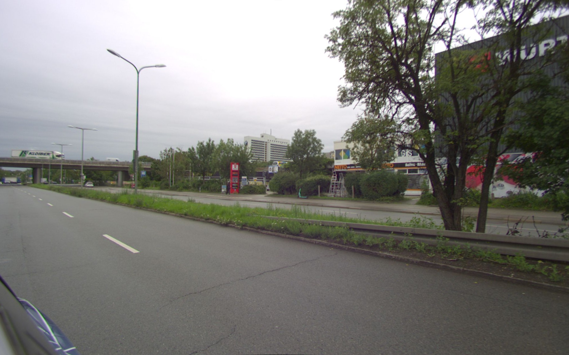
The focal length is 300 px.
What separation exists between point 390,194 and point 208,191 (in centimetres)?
3199

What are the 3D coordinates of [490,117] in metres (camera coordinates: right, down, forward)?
(3.65, -1.00, 5.12)

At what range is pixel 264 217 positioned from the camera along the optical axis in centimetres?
853

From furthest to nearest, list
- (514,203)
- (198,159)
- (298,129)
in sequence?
(198,159) → (298,129) → (514,203)

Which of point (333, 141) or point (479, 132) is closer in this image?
point (479, 132)

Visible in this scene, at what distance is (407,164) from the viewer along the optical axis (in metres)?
38.3

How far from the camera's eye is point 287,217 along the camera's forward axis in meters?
8.07

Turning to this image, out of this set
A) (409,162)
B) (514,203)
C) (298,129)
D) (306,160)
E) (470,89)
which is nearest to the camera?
(470,89)

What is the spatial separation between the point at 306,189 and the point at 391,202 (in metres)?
9.42

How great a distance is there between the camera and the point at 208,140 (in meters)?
51.1

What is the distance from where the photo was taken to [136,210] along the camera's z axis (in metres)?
15.1

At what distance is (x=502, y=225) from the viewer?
11.7 m

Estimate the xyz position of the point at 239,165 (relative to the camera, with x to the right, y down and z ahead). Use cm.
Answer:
(-594, -159, 4358)

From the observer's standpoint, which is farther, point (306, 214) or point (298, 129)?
point (298, 129)

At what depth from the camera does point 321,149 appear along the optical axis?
33.3 m

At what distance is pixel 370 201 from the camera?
2521 centimetres

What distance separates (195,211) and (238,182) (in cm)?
3250

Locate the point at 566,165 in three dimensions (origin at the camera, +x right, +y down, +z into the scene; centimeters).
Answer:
(400, -16, 413)

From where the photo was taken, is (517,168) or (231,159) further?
(231,159)

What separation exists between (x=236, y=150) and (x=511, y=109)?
134ft

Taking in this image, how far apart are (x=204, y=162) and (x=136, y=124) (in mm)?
28927

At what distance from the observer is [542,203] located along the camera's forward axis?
1710 cm

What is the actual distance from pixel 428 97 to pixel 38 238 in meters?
10.1
